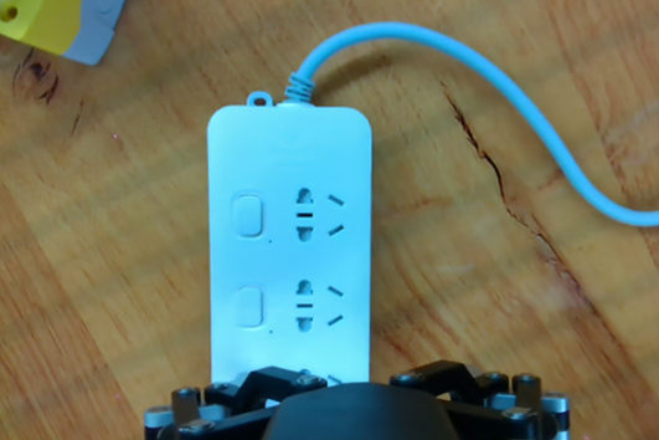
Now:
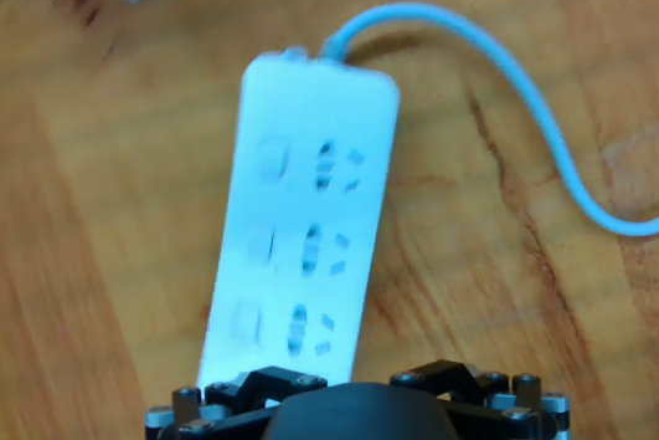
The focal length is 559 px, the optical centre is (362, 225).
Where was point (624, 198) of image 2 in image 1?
[638, 185]
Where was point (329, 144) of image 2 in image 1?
[305, 191]
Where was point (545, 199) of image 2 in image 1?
[553, 201]
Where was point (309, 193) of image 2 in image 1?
[292, 246]
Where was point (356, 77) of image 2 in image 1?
[324, 115]
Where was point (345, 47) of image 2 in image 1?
[312, 81]
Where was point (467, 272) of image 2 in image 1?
[482, 293]
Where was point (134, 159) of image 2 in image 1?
[114, 235]
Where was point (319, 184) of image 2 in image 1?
[301, 235]
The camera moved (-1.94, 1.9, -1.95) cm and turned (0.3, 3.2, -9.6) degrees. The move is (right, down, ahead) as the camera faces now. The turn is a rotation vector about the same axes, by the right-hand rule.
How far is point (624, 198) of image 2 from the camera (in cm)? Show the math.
In image 1: (638, 185)
Lens distortion: small
Corrected for the turn = (638, 185) rotated by (-0.3, -3.2, 9.6) degrees = (603, 232)
Shift in y = 232 − 198 = 34 px
Pixels from centre = 232 − 225 = 7 px
Depth = (focal length × move down − pixels from centre × move ahead) / shift = (559 × 1.9 − 7 × (-1.95)) / 34 = (1062.1 − (-13.65)) / 34 = 1075.75 / 34 = 31.6 cm
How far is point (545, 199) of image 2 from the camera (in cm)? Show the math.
In image 1: (553, 201)
Lens distortion: small
Corrected for the turn = (553, 201) rotated by (-0.3, -3.2, 9.6) degrees = (520, 233)
Shift in y = 233 − 199 = 34 px
Pixels from centre = 233 − 225 = 8 px
Depth = (focal length × move down − pixels from centre × move ahead) / shift = (559 × 1.9 − 8 × (-1.95)) / 34 = (1062.1 − (-15.6)) / 34 = 1077.7 / 34 = 31.7 cm
